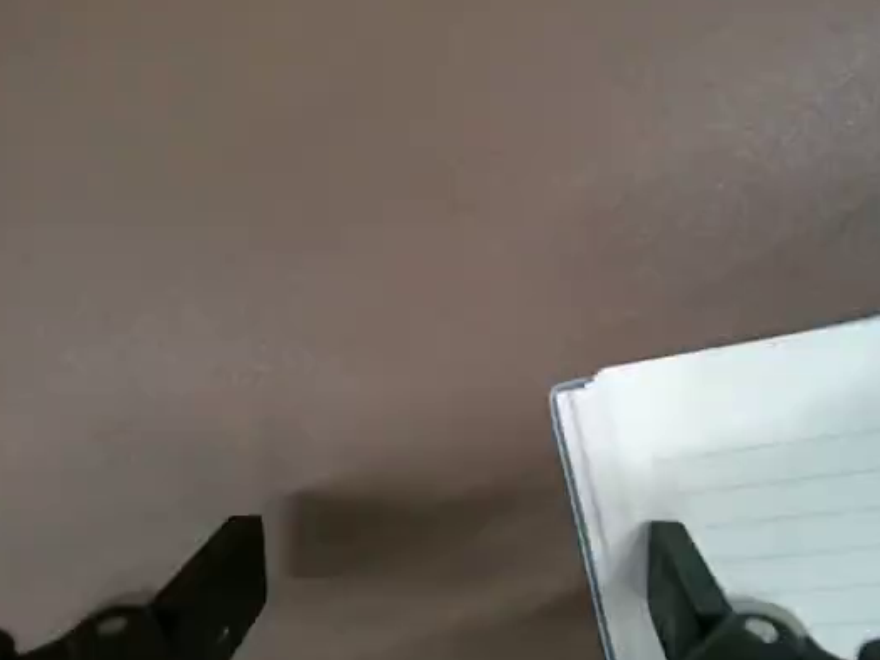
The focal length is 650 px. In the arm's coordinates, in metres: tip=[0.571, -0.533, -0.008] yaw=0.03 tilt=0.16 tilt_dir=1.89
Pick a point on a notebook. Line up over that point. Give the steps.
Notebook: at (838, 466)
Spot straight below the gripper: (458, 527)
Offset right in the image ≈ 0.084 m
Offset up in the image ≈ 0.018 m
Image right, in the arm's axes = (cos(yaw), sin(yaw)) = (cos(0.03), sin(0.03)) = (1.000, 0.030)
Image up, in the arm's axes = (-sin(yaw), cos(yaw)) = (-0.030, 1.000)
Move = offset right × image right + offset up × image up = 0.084 × (1.000, 0.030) + 0.018 × (-0.030, 1.000) = (0.083, 0.021) m
Goal = tip + move = (0.571, -0.533) + (0.083, 0.021) = (0.654, -0.512) m
Length of the move = √(0.083² + 0.021²) = 0.086 m
Lined up already (within 0.02 m)? 0.086 ≥ 0.02, so no
